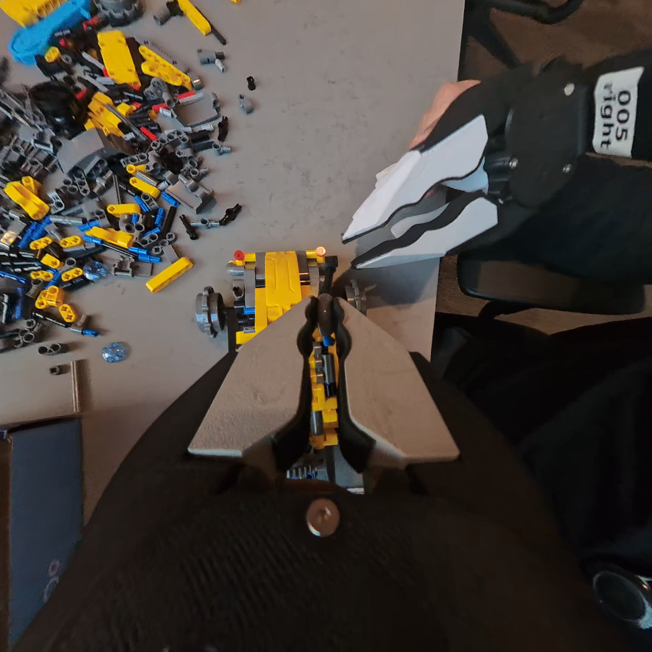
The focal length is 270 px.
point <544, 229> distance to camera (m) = 0.28
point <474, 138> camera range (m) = 0.16
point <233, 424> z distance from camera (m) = 0.07
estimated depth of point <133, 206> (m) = 0.23
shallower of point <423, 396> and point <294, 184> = point <423, 396>
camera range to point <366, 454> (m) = 0.07
